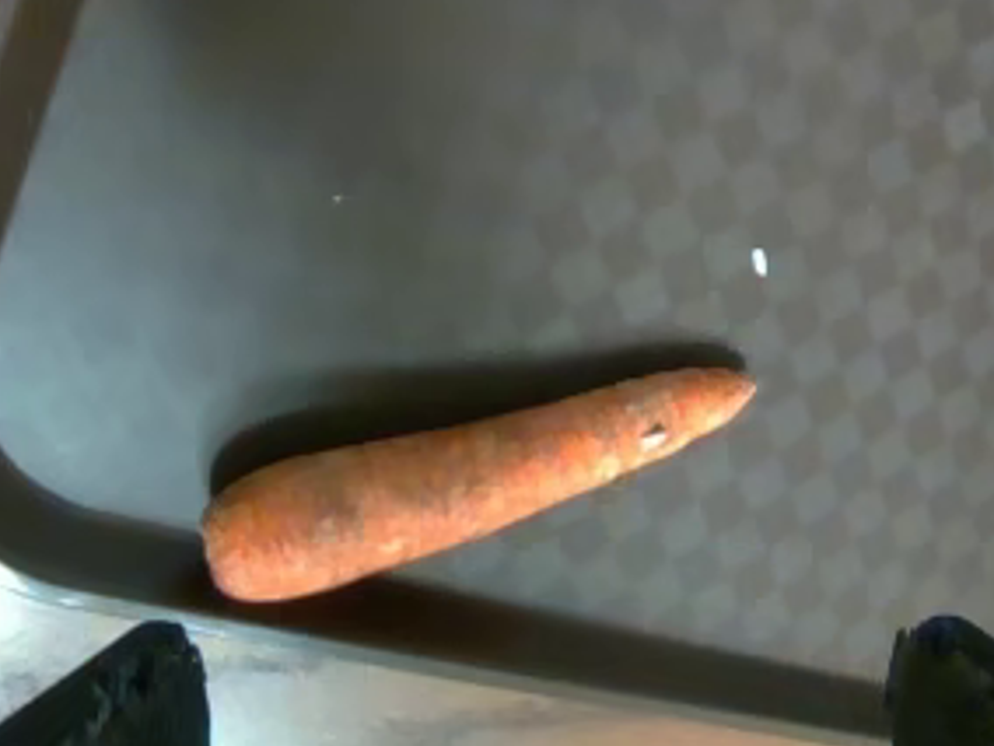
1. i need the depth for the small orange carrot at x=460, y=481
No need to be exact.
Approx. 24 centimetres
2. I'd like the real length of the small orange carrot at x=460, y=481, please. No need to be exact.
Approx. 13 centimetres
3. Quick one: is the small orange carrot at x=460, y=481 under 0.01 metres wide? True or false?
False
